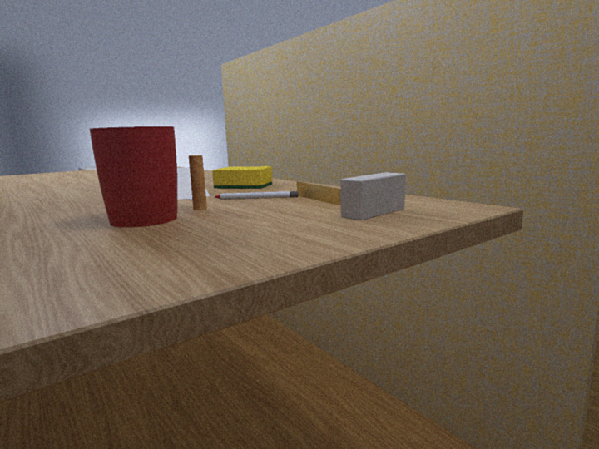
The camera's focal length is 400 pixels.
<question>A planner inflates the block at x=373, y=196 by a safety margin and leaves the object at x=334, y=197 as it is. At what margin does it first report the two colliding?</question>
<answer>5 cm</answer>
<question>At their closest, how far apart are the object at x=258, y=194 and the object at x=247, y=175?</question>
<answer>13 cm</answer>
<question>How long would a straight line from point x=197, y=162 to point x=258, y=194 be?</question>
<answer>14 cm</answer>
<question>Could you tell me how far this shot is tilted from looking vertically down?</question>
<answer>77 deg</answer>
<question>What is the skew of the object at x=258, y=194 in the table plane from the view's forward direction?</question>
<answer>89 deg</answer>
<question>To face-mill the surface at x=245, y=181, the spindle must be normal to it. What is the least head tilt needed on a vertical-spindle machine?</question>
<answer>89 deg</answer>
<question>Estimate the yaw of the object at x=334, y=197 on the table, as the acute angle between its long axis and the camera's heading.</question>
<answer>29 deg</answer>
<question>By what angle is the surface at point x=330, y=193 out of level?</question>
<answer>90 deg</answer>
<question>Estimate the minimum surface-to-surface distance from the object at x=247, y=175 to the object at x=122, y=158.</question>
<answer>23 cm</answer>
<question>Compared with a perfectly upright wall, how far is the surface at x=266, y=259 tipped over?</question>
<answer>90 deg</answer>
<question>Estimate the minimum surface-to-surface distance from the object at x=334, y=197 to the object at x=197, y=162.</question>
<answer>17 cm</answer>
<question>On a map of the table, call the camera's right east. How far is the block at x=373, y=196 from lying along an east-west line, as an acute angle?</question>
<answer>43 deg</answer>
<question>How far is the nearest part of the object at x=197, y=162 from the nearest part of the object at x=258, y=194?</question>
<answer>8 cm</answer>
